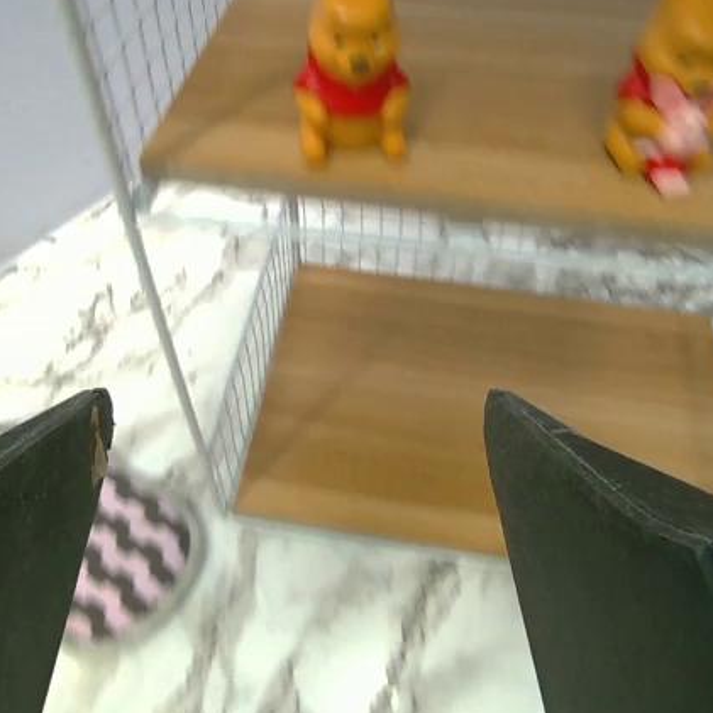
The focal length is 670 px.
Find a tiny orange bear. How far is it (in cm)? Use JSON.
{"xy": [351, 88], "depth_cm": 17.4}
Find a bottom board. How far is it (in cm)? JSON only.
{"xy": [366, 439], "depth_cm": 40.0}
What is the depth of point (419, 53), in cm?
22.3
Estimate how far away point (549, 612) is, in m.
0.109
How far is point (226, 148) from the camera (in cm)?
19.6
